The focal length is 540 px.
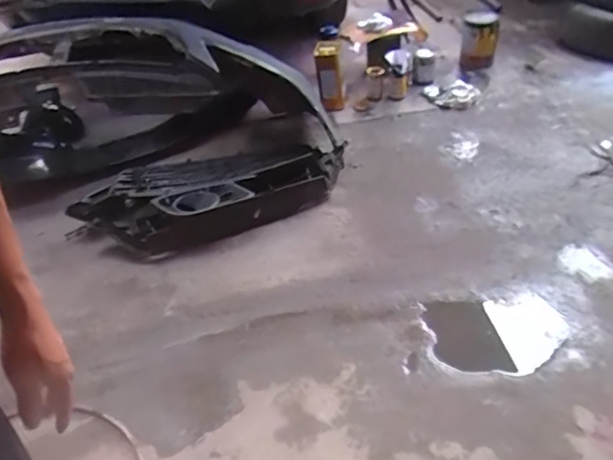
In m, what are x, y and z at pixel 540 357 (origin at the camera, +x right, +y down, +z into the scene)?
(0.592, 0.322, 1.363)

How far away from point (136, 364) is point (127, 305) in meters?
0.202

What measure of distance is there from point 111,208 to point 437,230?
104.0 cm

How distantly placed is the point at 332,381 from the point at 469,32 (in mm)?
1816

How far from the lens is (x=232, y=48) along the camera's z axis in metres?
1.835

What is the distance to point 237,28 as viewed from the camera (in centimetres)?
204.5

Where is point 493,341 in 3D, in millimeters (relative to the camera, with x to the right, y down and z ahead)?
(482, 287, 1389)

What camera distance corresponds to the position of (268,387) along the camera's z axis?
137.5 centimetres

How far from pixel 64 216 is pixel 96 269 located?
0.205 metres

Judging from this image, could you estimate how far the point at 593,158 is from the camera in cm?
188.7

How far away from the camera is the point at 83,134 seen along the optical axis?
7.171 feet

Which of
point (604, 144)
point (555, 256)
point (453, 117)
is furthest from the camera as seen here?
point (453, 117)

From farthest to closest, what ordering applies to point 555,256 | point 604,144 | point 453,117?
point 453,117 > point 604,144 > point 555,256

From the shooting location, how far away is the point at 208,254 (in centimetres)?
172.3

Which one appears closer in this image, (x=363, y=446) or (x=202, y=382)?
(x=363, y=446)

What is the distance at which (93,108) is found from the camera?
7.110 feet

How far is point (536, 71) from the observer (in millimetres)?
2344

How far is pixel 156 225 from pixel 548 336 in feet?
3.874

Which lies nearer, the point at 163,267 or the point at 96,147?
the point at 163,267

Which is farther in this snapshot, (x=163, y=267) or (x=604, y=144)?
(x=604, y=144)

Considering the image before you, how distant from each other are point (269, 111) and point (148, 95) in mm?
594

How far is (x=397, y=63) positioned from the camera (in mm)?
2181

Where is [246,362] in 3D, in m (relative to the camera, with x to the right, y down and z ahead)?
(-0.160, 0.354, 1.440)
